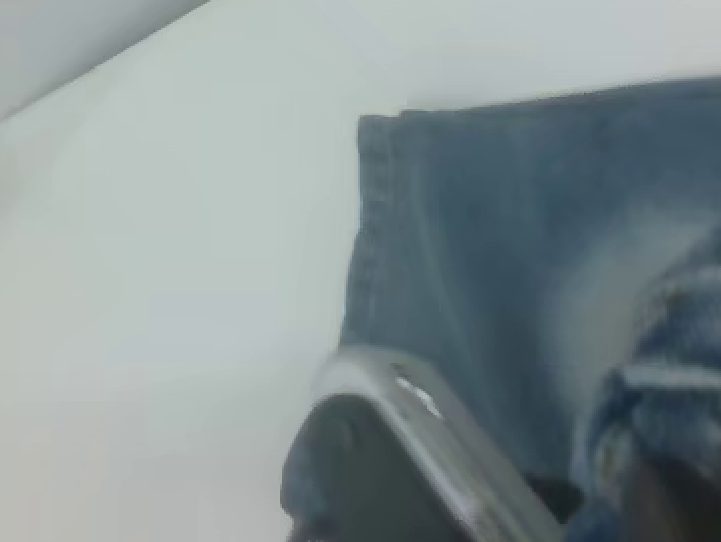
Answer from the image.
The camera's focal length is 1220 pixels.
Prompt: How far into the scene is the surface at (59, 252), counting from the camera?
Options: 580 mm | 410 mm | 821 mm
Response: 821 mm

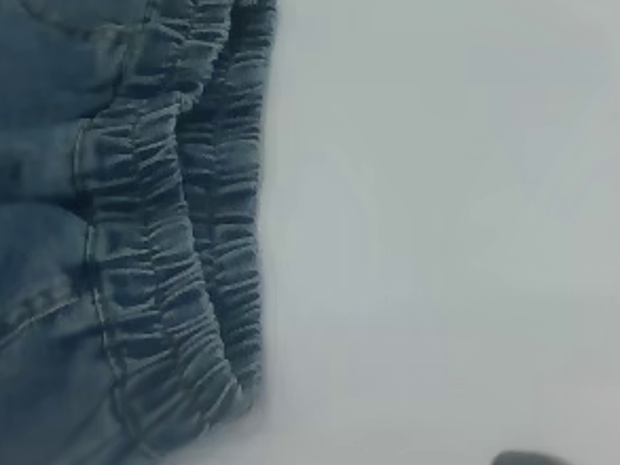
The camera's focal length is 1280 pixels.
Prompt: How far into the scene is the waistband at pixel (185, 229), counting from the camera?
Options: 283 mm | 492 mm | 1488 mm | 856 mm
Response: 492 mm

